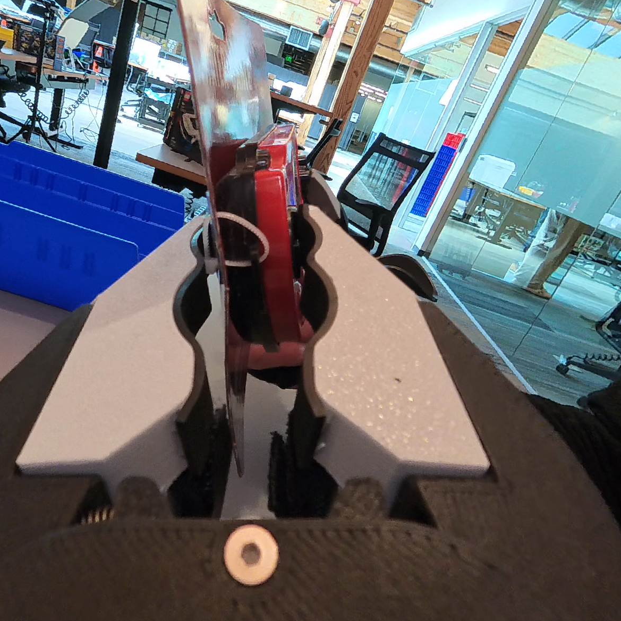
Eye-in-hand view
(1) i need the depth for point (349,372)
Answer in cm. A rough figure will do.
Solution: 8
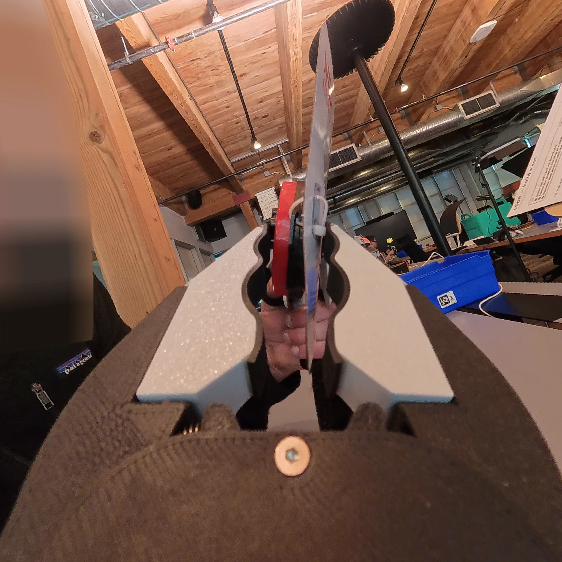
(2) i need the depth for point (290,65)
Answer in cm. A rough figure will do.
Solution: 280
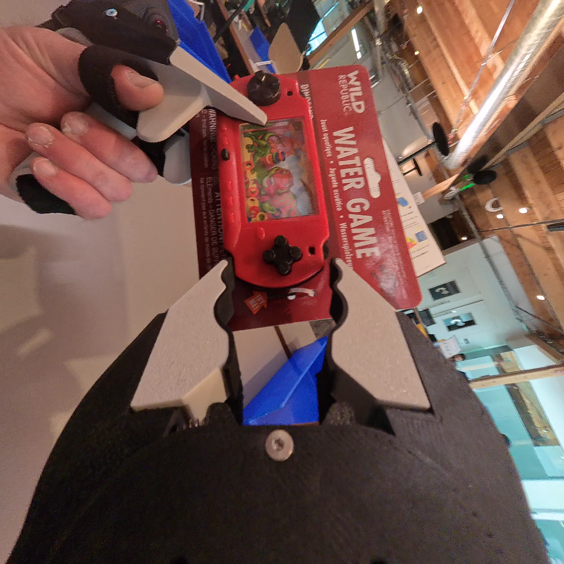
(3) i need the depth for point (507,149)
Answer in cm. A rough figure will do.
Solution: 356
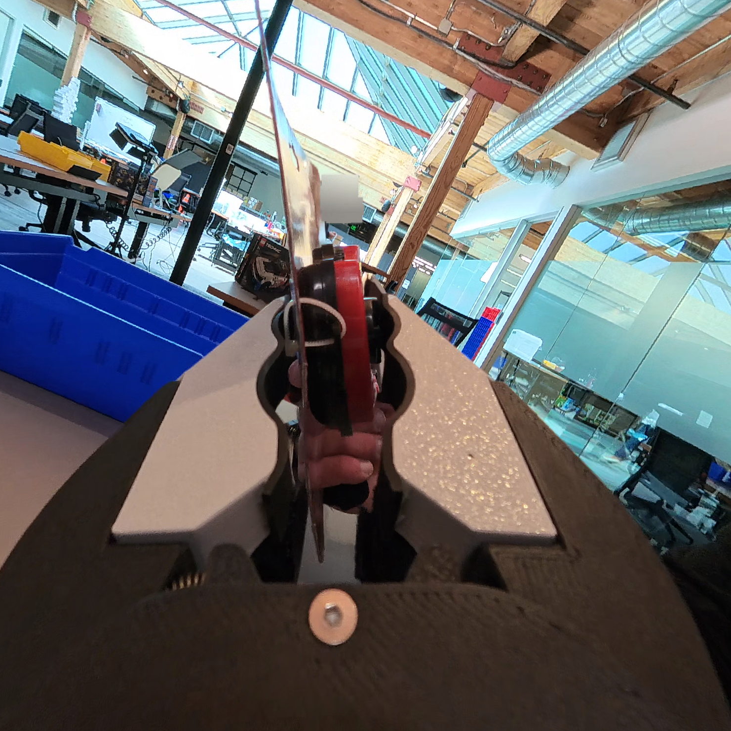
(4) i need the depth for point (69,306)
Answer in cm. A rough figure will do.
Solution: 33
